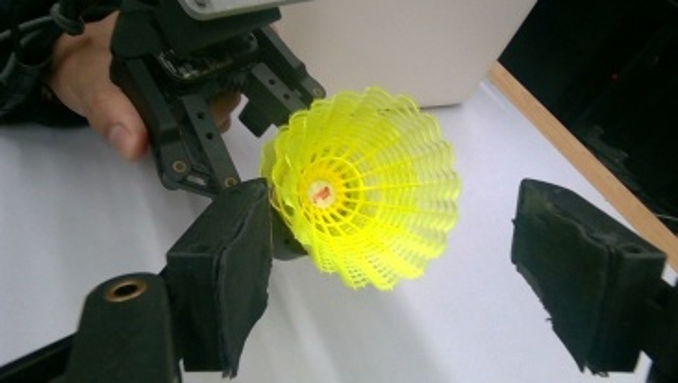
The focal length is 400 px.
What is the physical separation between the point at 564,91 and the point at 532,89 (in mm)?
119

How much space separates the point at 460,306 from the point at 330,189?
0.491 ft

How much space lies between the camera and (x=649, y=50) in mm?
1193

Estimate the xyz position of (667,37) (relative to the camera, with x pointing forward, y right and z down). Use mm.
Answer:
(1152, 999, -467)

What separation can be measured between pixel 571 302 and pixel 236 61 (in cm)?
17.2

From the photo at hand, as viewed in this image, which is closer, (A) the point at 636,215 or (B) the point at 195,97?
(B) the point at 195,97

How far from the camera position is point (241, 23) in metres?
0.176

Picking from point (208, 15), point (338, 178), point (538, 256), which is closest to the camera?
point (538, 256)

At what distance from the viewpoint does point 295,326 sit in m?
0.233

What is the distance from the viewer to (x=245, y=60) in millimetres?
197

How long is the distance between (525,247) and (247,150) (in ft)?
0.816

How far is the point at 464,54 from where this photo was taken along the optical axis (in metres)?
0.364

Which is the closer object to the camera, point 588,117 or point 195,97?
point 195,97

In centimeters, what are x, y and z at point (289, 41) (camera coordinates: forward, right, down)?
(28.2, -3.4, -10.6)

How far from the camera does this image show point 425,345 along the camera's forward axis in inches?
9.74

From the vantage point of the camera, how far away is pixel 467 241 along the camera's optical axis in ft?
1.030

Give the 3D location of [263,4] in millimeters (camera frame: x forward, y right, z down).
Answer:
(162, -30, -76)

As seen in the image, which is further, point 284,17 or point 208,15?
point 284,17

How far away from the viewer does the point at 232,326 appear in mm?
71

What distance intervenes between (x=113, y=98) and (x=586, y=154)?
0.517 metres

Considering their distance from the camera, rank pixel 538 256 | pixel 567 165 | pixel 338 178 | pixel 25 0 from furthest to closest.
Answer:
pixel 567 165 → pixel 25 0 → pixel 338 178 → pixel 538 256

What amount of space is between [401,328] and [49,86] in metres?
0.250

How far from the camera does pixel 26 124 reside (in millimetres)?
266
